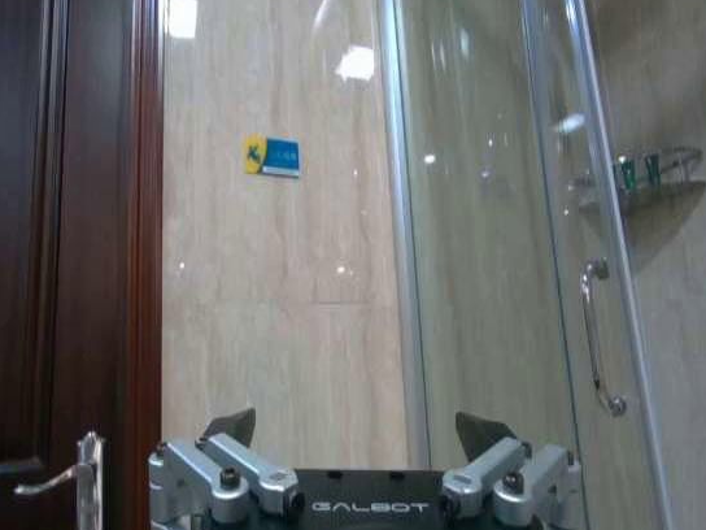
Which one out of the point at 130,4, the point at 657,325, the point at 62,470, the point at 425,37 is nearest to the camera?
the point at 62,470

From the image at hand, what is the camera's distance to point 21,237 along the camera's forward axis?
2.613 ft

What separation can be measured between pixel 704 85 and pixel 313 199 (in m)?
1.094

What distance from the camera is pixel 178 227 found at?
82.7cm

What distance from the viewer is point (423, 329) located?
0.986 m

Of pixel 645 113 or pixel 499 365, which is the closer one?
pixel 499 365

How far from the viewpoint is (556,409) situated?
0.704 meters

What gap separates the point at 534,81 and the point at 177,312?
0.732 metres

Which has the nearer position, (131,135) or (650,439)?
(650,439)

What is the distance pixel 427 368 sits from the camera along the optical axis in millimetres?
969

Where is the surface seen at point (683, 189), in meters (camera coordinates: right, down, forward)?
(0.924, -0.159, 1.213)

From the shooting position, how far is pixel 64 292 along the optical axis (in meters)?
0.807

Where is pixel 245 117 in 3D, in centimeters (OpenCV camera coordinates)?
(-23.2, -24.0, 91.5)

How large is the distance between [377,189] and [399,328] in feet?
0.824

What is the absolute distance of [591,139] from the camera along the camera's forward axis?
0.612m

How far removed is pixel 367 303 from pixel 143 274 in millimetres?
467

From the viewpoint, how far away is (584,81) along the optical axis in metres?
0.620

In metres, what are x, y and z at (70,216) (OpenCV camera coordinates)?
(-0.573, -0.074, 0.834)

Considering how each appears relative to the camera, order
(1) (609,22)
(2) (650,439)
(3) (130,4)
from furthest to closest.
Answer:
1. (1) (609,22)
2. (3) (130,4)
3. (2) (650,439)

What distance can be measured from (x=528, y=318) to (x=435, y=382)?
0.261m

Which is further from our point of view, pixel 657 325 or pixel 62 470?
pixel 657 325

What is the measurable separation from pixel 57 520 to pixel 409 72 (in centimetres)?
103.8

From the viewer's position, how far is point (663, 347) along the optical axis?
1.200 meters
